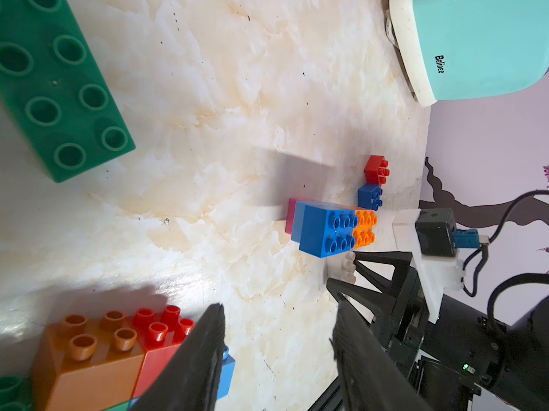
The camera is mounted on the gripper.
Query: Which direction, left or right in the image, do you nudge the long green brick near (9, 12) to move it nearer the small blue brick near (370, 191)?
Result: right
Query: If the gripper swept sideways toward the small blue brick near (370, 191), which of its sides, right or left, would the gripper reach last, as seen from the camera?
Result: right
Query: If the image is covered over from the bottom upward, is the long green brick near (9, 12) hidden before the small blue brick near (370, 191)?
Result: no
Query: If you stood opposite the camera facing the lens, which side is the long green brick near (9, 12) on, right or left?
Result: right
